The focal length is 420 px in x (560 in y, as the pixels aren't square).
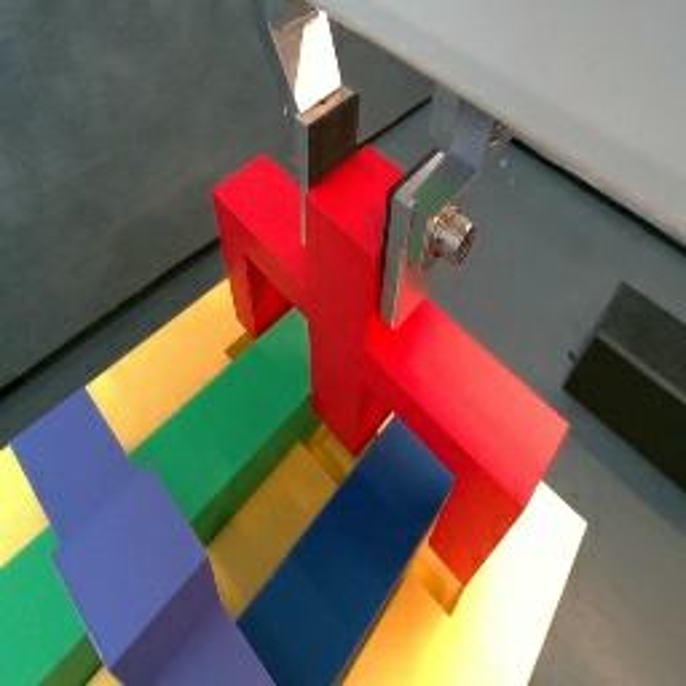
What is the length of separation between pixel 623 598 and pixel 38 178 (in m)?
0.429

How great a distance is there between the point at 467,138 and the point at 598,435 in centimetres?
28.5

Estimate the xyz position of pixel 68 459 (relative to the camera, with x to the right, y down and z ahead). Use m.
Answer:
(-0.102, 0.033, 0.160)

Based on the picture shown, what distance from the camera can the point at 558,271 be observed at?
403mm

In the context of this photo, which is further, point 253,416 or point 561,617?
point 561,617

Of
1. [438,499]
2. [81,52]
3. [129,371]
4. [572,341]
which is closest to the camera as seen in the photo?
[438,499]

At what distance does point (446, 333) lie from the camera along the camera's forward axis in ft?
0.503

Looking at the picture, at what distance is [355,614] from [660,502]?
0.257 meters

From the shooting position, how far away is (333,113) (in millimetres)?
130

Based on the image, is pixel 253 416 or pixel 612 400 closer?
pixel 253 416

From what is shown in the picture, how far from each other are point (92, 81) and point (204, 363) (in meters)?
0.193

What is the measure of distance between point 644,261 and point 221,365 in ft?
1.415

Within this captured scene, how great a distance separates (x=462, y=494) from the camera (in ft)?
0.469

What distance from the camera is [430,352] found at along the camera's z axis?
0.488ft

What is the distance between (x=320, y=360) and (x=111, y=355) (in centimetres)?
19.8

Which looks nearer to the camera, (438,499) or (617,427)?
(438,499)

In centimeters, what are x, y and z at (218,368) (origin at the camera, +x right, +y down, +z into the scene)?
(-6.7, 1.0, 24.0)

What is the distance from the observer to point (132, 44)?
0.320 meters

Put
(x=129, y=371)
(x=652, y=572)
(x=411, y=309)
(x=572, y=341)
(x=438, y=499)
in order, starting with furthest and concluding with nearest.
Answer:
(x=572, y=341) → (x=652, y=572) → (x=129, y=371) → (x=438, y=499) → (x=411, y=309)

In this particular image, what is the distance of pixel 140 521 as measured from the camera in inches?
4.71

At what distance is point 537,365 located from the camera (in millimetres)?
341

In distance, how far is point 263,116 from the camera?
1.277 ft

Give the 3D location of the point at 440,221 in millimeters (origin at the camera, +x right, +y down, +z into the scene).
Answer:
(28, -25, 111)
